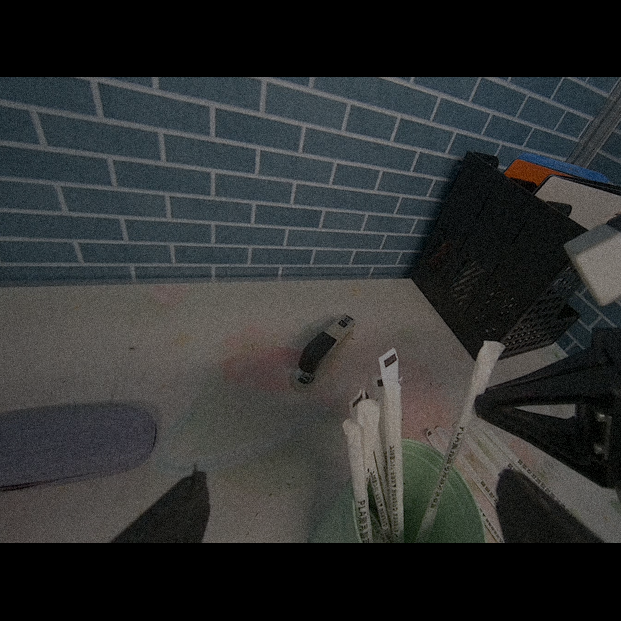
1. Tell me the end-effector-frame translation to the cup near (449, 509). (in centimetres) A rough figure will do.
7 cm right, 15 cm down and 8 cm forward, gripper frame.
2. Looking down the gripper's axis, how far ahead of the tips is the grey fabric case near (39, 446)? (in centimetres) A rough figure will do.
The grey fabric case near (39, 446) is 14 cm ahead.
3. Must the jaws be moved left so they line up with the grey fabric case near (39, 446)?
Yes
